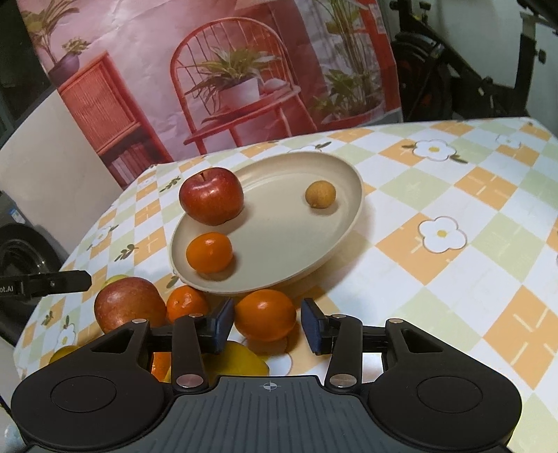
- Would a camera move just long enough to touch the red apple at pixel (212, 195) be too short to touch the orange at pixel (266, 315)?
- no
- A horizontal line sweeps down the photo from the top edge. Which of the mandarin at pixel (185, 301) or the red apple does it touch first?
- the red apple
